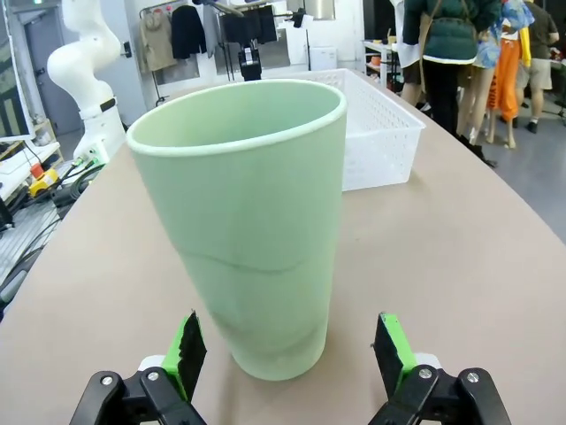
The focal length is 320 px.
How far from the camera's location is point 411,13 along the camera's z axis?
1.49 meters

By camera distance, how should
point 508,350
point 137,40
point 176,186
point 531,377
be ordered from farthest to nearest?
point 137,40 → point 508,350 → point 531,377 → point 176,186

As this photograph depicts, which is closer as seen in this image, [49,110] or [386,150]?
[386,150]

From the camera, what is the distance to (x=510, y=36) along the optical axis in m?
1.70

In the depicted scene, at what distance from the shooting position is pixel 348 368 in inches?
7.49

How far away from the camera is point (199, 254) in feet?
0.37

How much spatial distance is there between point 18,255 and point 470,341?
2.732 ft

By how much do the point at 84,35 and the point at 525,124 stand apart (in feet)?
12.52

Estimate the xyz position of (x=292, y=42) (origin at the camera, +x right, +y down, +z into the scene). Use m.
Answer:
(0.066, -2.112, 3.401)

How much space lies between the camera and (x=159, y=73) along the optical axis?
137.14 inches

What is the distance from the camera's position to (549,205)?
1.61 meters

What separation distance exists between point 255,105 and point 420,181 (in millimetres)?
271

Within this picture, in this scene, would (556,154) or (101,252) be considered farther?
(556,154)

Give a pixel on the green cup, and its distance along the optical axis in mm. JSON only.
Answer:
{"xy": [252, 230], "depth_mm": 103}

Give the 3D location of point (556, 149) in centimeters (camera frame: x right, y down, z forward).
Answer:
(257.4, -68.9, 222.3)

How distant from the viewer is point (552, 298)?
7.88 inches

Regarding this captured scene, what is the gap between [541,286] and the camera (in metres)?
0.21

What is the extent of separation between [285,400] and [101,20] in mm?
938
